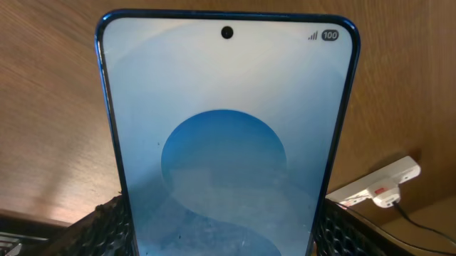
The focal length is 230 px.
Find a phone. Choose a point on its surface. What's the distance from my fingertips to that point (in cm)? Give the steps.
Where the fingertips would meet: pixel (225, 210), depth ≈ 9.5 cm
Phone: pixel (226, 82), depth ≈ 7.0 cm
Ahead = object depth - fingertip depth = 7.0 - 9.5 = -2.5 cm
Right of the fingertips ≈ 0.1 cm
Down from the fingertips ≈ -4.8 cm
Total distance = √(ahead² + right² + down²) = √((-2.5)² + 0.1² + (-4.8)²) = 5.4 cm
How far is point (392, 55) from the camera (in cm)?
27.5
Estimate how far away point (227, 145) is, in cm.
7.8
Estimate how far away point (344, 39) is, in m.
0.06
